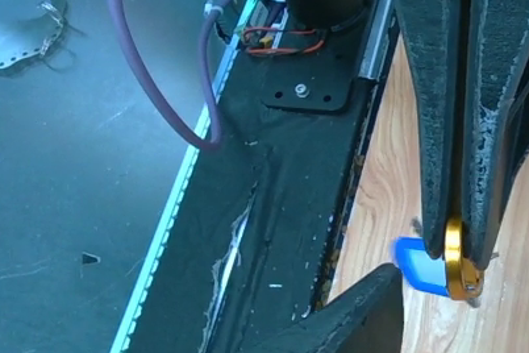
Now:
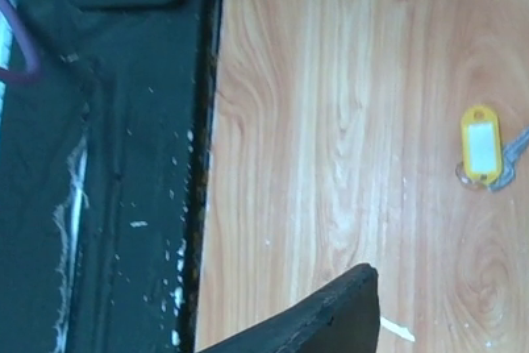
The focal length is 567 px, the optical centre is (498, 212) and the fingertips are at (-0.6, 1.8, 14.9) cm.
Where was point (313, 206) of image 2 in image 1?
[423, 294]
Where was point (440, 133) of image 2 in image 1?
out of view
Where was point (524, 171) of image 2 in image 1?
out of view
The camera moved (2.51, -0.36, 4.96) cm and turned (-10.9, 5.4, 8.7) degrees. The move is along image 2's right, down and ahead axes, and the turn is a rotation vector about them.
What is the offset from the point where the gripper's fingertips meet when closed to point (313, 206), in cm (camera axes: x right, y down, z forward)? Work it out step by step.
Match in image 1: (423, 294)
Lens distortion: small
With the camera's turn undone = (423, 294) rotated by (10.9, -5.4, -8.7) degrees = (374, 201)
Disparity in x = 374 - 313 = 61 px
Pixels from centre = 374 - 498 = -124 px
Depth = (focal length * move right - pixels from centre * move ahead) / disparity = (567 * 2.51 - (-124) * 4.96) / 61 = (1423.17 - (-615.04)) / 61 = 2038.21 / 61 = 33.4 cm
Right of the camera = (x - centre x) * depth / focal length = (313 - 498) * 33.4 / 567 = -10.9 cm
Down from the camera = (y - centre y) * depth / focal length = (206 - 212) * 33.4 / 567 = -0.4 cm
From the fingertips = (right, down, depth) - fingertips = (-10.9, -0.4, 33.4) - (-0.6, 1.8, 14.9) = (-10.3, -2.2, 18.5) cm
If I closed now, would that point be between the fingertips? no
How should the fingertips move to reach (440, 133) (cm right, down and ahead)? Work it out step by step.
Match in image 1: out of view, so can't triangulate
Depth ≈ 33.8 cm
Right of the camera = (x - centre x) * depth / focal length = (440 - 498) * 33.8 / 567 = -3.5 cm
Down from the camera = (y - centre y) * depth / focal length = (133 - 212) * 33.8 / 567 = -4.7 cm
From the fingertips = (right, down, depth) - fingertips = (-3.5, -4.7, 33.8) - (-0.6, 1.8, 14.9) = (-2.9, -6.5, 18.9) cm
If I closed now, would that point be between the fingertips? no
